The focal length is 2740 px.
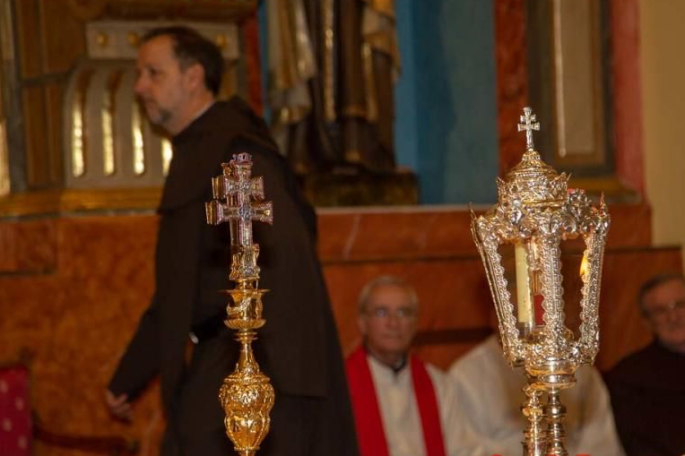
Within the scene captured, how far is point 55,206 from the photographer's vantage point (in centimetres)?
1130

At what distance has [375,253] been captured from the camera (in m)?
12.2

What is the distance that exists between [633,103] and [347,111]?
143cm

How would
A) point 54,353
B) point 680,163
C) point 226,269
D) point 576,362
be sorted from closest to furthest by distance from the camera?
point 576,362 < point 226,269 < point 54,353 < point 680,163

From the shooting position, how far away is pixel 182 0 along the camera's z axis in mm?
11502

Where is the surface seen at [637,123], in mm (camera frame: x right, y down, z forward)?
(1417, -503, 13135)

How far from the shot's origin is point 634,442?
10929mm

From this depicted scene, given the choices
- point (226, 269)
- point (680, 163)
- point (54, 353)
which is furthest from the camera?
point (680, 163)

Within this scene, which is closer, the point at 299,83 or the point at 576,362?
the point at 576,362

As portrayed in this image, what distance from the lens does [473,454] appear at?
36.5ft

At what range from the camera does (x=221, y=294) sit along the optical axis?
8.16 metres

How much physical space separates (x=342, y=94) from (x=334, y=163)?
353mm

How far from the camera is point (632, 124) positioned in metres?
13.2

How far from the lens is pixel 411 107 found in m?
14.9

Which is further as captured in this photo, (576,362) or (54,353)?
(54,353)

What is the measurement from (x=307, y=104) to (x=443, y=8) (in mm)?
1323

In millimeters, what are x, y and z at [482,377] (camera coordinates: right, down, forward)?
(591, 630, 11537)

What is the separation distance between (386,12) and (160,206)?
5029mm

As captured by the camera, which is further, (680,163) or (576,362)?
(680,163)

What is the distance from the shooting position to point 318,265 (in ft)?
27.4

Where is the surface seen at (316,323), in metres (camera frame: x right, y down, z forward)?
(-0.08, 0.29, 8.17)

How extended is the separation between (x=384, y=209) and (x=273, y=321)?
4.49m

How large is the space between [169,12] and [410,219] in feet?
5.16
